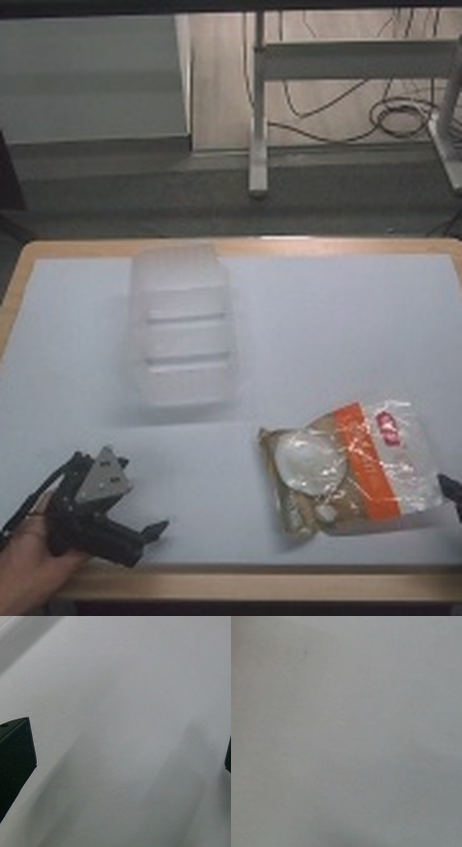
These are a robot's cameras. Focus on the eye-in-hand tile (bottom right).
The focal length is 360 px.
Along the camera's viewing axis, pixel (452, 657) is 0.205 m out.
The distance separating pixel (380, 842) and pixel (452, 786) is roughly 0.043 m.
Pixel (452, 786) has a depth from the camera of 0.172 m.
